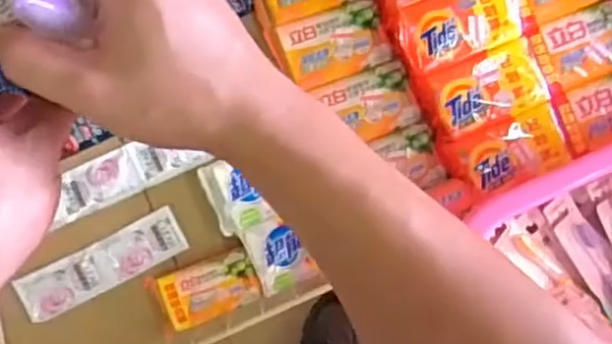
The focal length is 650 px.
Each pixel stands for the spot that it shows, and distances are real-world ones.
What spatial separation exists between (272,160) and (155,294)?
416 mm

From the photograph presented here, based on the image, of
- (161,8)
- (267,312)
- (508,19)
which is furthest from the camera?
(508,19)

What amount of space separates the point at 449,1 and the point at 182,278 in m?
0.370

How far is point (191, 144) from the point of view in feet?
0.895

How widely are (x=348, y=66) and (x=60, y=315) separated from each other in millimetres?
372

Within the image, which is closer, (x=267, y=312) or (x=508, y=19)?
(x=267, y=312)

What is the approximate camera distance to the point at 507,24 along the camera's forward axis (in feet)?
2.068

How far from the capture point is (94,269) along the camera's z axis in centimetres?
65.0

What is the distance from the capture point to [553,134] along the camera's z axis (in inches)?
25.02

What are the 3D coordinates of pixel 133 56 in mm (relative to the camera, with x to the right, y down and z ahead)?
(-66, -44, 257)

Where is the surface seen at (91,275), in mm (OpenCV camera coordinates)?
(-206, 101, 650)

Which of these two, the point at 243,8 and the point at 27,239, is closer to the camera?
the point at 27,239

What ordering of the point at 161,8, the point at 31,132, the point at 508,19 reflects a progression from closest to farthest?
the point at 161,8 → the point at 31,132 → the point at 508,19

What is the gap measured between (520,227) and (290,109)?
562 mm

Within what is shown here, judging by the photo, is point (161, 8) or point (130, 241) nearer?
point (161, 8)

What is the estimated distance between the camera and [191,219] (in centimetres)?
66.1

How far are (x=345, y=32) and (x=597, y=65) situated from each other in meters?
0.261

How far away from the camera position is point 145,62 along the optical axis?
0.844 feet

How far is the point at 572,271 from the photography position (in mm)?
760

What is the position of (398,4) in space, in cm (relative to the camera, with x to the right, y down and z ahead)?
(8.9, -16.0, 61.9)

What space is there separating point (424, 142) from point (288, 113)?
0.394 m

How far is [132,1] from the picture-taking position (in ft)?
0.834

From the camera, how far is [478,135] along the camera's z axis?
0.623 meters
